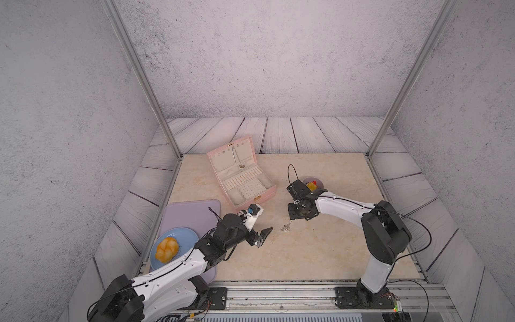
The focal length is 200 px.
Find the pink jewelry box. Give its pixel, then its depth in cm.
(242, 182), 101.8 cm
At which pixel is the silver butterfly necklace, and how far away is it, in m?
(233, 149), 0.978 m
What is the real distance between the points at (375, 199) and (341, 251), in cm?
35.5
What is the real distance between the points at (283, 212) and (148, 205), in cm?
64.1
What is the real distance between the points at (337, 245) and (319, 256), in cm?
9.8
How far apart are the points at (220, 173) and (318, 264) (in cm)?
59.7
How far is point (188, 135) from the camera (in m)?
1.168
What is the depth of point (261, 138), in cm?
118.0
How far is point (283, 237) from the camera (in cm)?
90.3
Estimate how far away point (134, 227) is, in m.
0.852
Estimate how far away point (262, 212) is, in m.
0.707
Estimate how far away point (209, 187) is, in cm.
109.9
